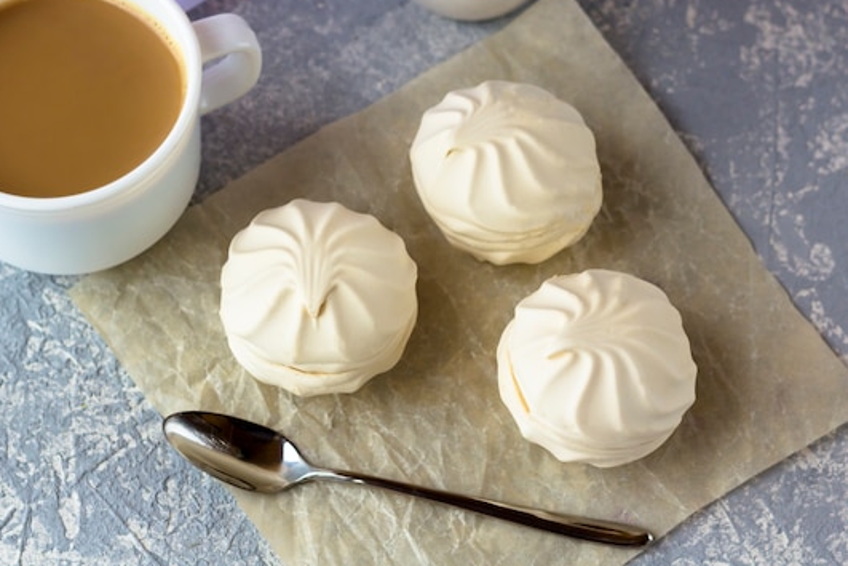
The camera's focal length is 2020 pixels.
Looking at this photo, what's the depth of the metal teaspoon? A rough figure will do.
0.57 m
Looking at this photo, what's the depth of the spoon handle at 508,510? A rough figure will do.
0.57 m
Looking at this photo, what's the depth of the white ceramic mug? A rough figure will do.
0.55 m
Looking at this photo, what's the depth of the zephyr marshmallow at 596,368? A rough figure will do.
0.55 m
